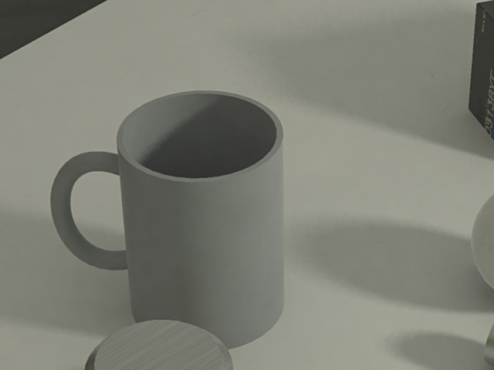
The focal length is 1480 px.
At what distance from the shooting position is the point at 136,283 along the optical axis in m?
0.727

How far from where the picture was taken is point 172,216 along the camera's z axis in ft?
2.239

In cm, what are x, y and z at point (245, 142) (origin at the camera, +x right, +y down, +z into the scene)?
(-0.1, -2.1, 73.9)

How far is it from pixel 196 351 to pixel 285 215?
0.296 metres

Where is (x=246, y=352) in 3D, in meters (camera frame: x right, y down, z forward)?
(0.000, 0.082, 0.727)

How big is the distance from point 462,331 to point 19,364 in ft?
0.718

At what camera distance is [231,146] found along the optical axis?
2.446 ft

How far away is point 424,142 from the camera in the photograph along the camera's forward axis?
0.875 m

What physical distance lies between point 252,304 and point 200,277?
3.5 centimetres

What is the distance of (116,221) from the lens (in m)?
0.817

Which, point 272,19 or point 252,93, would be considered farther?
point 272,19

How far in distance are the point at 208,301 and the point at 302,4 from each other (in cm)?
36.1

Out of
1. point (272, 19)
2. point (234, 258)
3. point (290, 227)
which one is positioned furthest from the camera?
point (272, 19)

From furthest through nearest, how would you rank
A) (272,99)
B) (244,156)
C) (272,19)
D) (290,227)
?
(272,19) > (272,99) > (290,227) > (244,156)

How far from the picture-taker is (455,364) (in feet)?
2.353

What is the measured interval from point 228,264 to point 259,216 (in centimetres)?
2.7

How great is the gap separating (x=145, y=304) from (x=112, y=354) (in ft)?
0.655

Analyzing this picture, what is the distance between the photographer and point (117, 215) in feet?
2.696

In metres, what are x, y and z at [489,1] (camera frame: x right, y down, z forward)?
(0.141, -0.106, 0.860)

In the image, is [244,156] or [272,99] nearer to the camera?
[244,156]

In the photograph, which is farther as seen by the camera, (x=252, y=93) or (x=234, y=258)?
(x=252, y=93)

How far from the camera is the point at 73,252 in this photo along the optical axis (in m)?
0.744

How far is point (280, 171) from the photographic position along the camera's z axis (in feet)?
2.296
